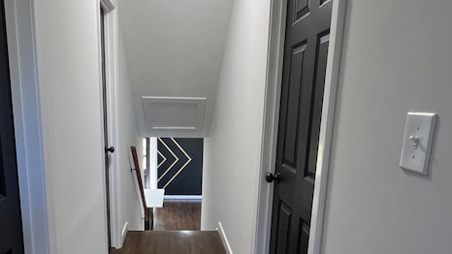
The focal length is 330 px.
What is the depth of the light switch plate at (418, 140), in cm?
70.3
